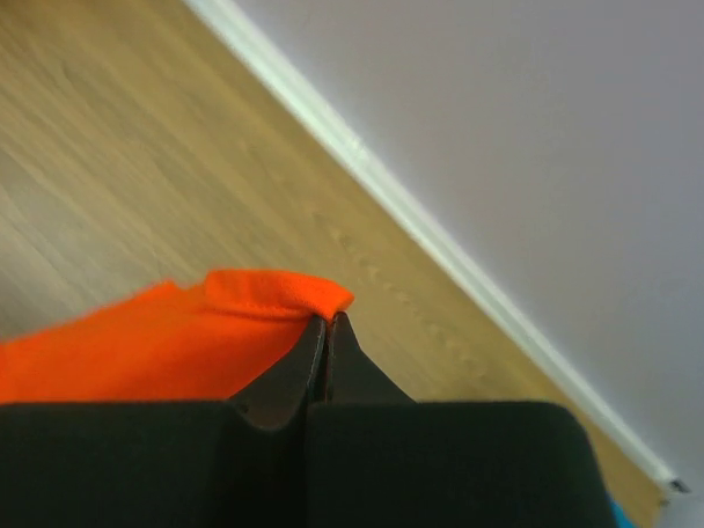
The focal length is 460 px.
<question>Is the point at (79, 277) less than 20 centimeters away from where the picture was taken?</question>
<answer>no</answer>
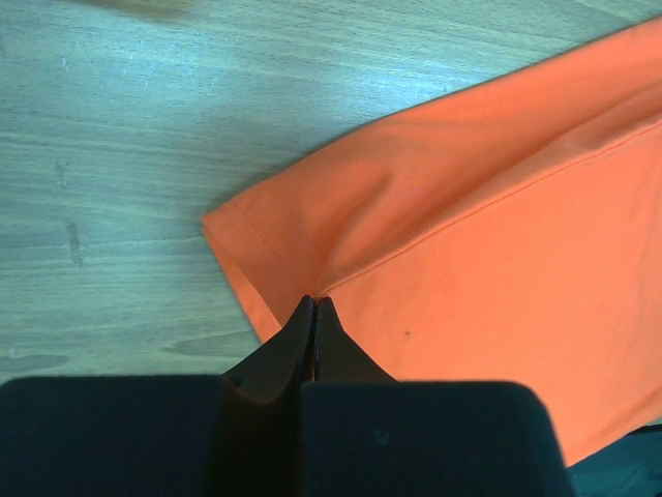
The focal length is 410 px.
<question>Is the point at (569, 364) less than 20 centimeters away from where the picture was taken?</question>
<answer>no</answer>
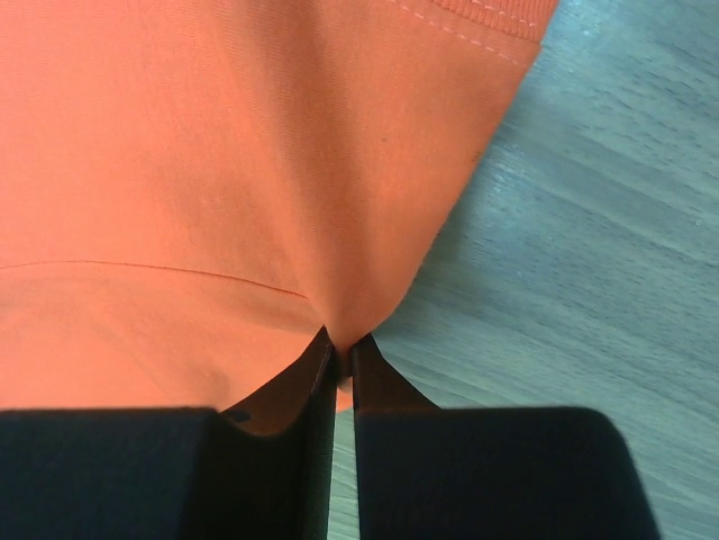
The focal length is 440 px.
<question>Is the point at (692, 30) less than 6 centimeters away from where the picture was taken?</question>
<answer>no</answer>
